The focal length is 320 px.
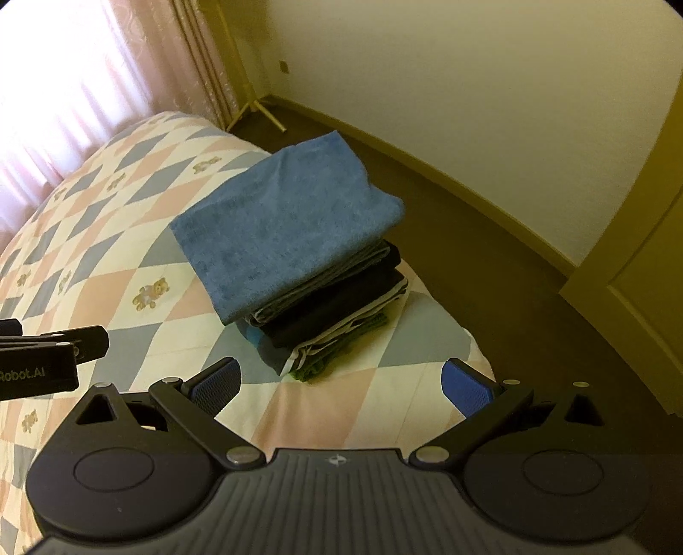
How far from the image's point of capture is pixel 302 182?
393mm

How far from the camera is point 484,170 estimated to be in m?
1.12

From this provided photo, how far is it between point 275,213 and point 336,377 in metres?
0.23

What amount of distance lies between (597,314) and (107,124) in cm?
254.7

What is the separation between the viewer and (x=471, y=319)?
42.32 inches

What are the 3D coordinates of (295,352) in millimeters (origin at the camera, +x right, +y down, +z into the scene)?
(-52, 72, 356)

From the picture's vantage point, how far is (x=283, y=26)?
4.266 ft

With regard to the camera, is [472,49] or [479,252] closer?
[472,49]

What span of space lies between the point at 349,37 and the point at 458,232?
1004 mm

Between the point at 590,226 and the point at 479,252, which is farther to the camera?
the point at 479,252

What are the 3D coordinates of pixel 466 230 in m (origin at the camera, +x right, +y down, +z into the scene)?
(0.528, -0.249, 1.251)

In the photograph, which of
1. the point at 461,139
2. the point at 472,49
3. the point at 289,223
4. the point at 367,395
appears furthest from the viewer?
the point at 461,139

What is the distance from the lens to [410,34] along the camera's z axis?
2.893ft

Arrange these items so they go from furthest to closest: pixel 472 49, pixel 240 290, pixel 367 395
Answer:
pixel 472 49
pixel 367 395
pixel 240 290

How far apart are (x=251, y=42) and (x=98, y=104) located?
3.399 ft

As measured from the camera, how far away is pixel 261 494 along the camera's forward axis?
4.6 cm

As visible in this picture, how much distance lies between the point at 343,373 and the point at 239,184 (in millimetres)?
302

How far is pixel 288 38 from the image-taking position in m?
1.36

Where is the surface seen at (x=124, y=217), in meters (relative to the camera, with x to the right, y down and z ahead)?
(-0.537, -0.178, 0.642)

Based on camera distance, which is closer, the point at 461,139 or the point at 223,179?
the point at 223,179

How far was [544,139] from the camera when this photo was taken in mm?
803

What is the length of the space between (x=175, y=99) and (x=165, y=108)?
8.0cm

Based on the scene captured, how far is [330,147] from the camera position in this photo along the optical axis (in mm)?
422
